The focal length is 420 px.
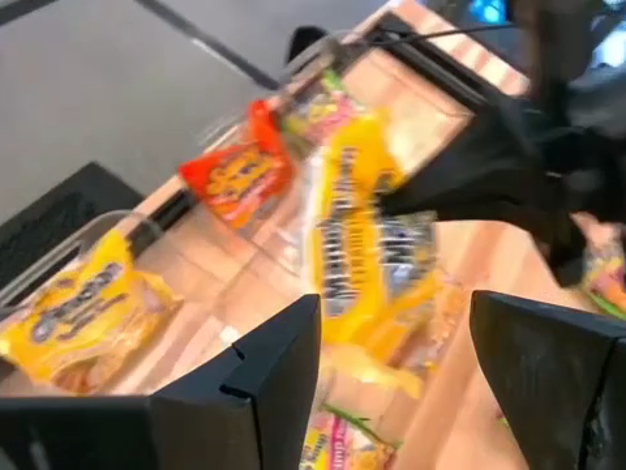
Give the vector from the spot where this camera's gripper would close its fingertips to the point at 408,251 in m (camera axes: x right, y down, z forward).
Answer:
(0.025, -0.012, 0.092)

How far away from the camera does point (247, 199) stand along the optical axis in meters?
0.496

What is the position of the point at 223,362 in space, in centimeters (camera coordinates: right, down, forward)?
(-1.4, 2.0, 6.9)

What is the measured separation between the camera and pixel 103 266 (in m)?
0.374

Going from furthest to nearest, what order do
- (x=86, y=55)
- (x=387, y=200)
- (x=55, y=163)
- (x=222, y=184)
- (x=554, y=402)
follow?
1. (x=86, y=55)
2. (x=55, y=163)
3. (x=222, y=184)
4. (x=387, y=200)
5. (x=554, y=402)

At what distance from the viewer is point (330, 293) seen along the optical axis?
0.617 ft

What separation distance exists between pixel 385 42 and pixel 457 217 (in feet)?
2.144

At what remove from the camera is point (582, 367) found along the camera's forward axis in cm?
6.3

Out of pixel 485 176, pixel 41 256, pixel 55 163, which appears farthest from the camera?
pixel 55 163

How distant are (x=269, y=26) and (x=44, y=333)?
190.9 cm

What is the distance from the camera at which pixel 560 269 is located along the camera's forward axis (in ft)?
0.764

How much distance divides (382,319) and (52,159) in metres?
1.534

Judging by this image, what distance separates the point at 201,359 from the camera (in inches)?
17.80

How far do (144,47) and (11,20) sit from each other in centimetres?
44.3

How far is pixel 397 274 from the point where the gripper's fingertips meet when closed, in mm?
87

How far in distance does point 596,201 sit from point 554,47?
8.0 cm

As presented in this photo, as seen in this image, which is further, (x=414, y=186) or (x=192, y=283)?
(x=192, y=283)

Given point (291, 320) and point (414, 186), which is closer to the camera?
point (291, 320)

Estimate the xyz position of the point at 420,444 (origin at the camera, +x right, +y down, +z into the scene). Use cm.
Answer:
(12.0, 23.3, 45.6)

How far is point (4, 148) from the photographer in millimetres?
1413

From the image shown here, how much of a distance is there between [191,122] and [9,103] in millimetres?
561

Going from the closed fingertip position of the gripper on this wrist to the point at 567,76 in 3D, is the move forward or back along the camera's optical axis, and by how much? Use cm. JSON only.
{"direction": "forward", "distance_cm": 5.0}

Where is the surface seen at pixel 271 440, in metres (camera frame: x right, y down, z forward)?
(-0.006, 0.032, 0.065)

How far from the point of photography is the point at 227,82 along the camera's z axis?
5.762 ft

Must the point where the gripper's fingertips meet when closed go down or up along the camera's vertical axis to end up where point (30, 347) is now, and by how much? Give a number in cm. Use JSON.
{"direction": "down", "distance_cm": 6.6}

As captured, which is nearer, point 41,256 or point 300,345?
point 300,345

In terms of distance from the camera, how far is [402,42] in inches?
30.67
